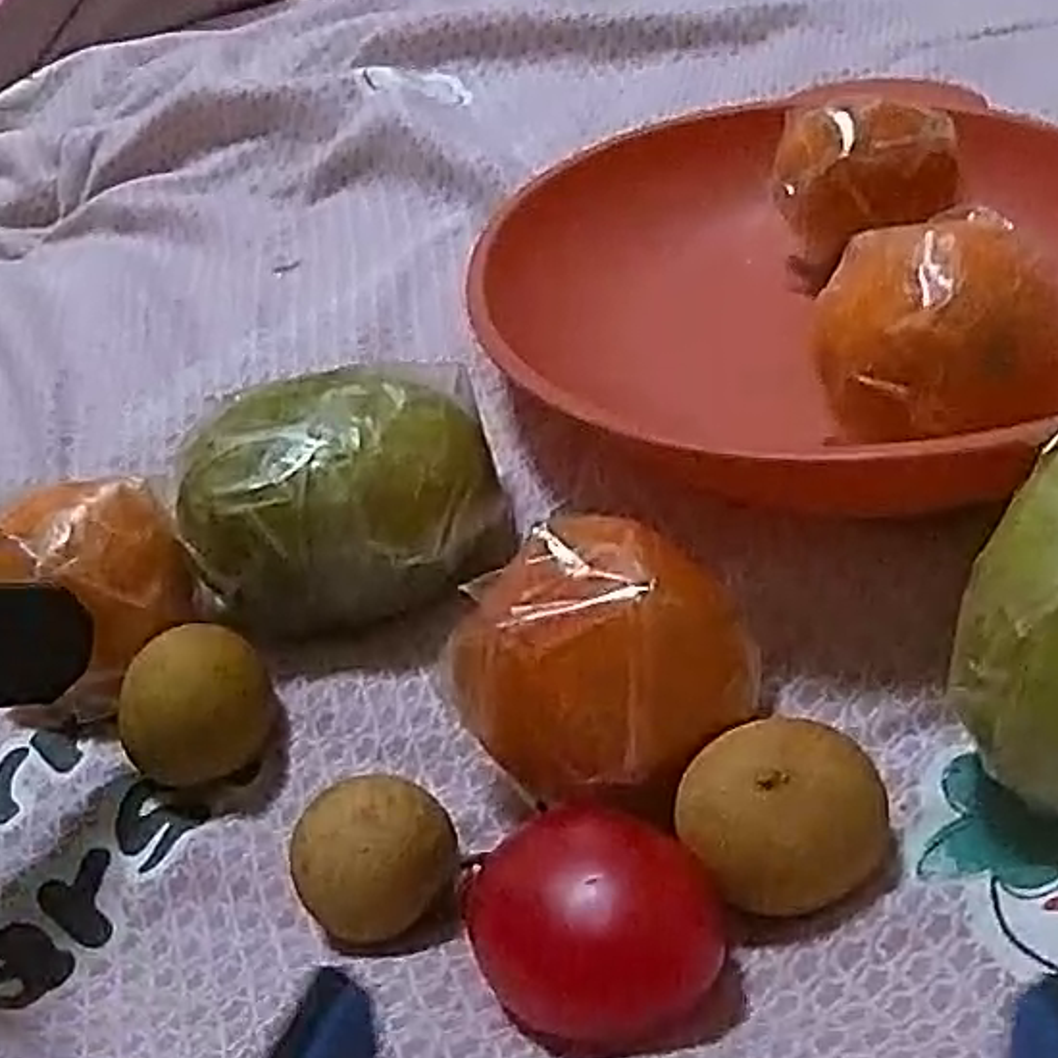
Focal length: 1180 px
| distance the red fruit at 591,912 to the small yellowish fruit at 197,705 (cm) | 7 |
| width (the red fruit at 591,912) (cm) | 3 |
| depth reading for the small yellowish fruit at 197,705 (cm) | 17 |
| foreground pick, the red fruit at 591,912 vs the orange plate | red fruit |
